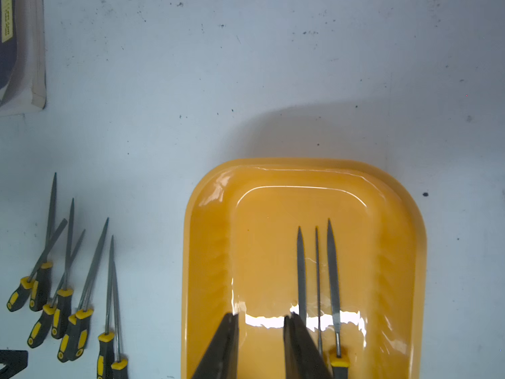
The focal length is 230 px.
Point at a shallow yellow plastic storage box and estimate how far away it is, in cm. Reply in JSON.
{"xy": [251, 203], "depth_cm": 22.9}
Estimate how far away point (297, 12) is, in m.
0.214
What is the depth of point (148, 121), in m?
0.259
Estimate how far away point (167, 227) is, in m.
0.257
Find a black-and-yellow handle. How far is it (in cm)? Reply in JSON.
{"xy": [41, 288], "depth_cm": 29.8}
